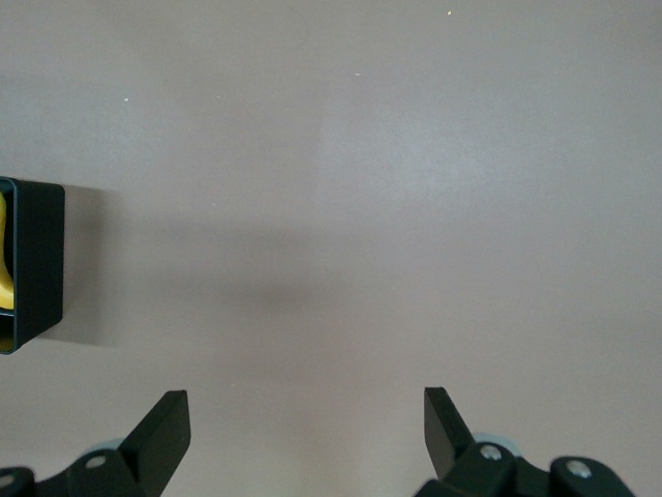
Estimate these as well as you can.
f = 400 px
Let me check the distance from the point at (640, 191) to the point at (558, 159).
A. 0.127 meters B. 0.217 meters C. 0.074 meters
A. 0.127 meters
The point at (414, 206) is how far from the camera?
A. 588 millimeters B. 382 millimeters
A. 588 millimeters
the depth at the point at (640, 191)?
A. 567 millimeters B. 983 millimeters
A. 567 millimeters
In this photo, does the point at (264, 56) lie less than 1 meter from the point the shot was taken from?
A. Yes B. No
A. Yes
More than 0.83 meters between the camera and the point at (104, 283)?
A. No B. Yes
A. No
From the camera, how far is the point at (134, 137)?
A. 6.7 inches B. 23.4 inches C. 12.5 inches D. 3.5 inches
B. 23.4 inches
